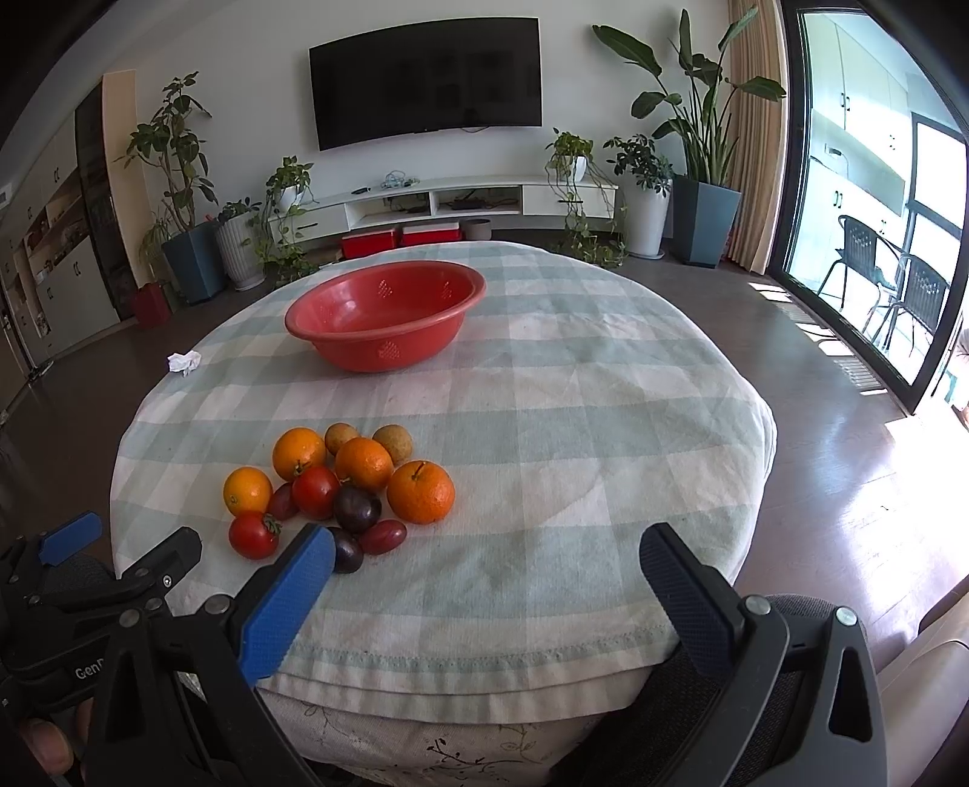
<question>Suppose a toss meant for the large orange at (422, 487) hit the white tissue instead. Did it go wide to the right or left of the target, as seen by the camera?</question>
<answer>Left.</answer>
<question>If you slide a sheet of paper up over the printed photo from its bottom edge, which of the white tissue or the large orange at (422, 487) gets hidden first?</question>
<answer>The large orange.</answer>
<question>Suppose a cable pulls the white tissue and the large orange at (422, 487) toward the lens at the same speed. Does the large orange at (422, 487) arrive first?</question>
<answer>Yes.</answer>
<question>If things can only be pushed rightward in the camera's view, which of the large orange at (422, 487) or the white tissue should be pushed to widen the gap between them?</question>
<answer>The large orange.</answer>
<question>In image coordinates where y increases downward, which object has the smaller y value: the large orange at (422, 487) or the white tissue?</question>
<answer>The white tissue.</answer>
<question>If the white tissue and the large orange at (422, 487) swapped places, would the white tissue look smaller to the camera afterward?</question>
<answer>No.</answer>
